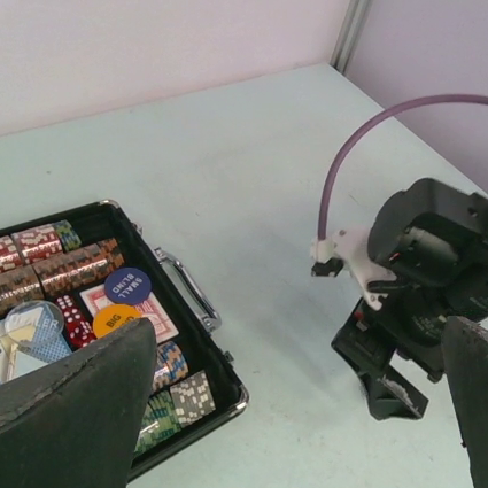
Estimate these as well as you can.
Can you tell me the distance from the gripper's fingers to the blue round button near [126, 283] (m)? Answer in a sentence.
The fingertips are 0.420 m from the blue round button near [126, 283].
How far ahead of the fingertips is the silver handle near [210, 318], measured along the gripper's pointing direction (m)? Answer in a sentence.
The silver handle near [210, 318] is 0.226 m ahead.
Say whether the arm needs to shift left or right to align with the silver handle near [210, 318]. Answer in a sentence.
I'd say left.
